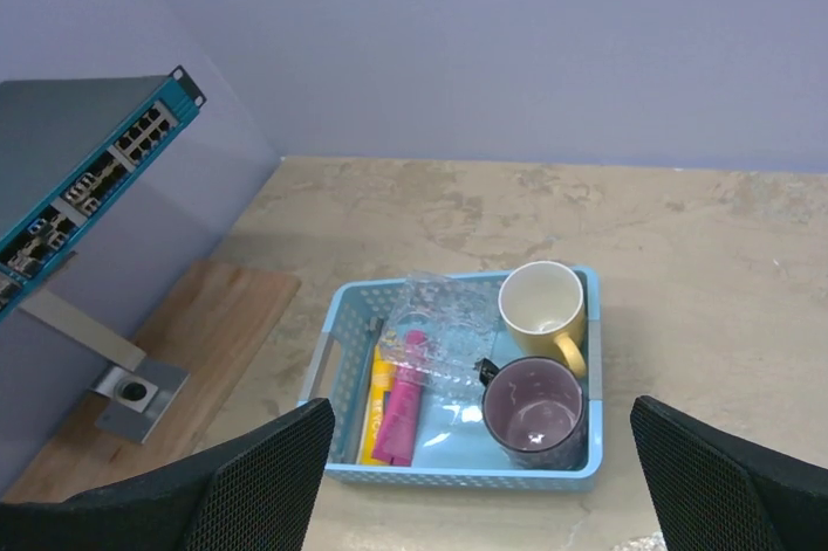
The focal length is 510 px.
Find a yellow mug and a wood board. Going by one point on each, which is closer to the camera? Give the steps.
Yellow mug: at (541, 293), depth ≈ 51.6 cm
Wood board: at (206, 328), depth ≈ 71.0 cm
Comparison: 51.6 < 71.0
Closer to the camera: yellow mug
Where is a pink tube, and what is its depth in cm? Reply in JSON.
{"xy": [396, 434], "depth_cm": 51.9}
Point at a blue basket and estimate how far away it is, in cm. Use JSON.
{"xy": [365, 298], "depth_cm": 59.9}
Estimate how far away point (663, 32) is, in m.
0.546
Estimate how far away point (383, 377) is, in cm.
56.5
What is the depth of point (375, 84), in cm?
74.7
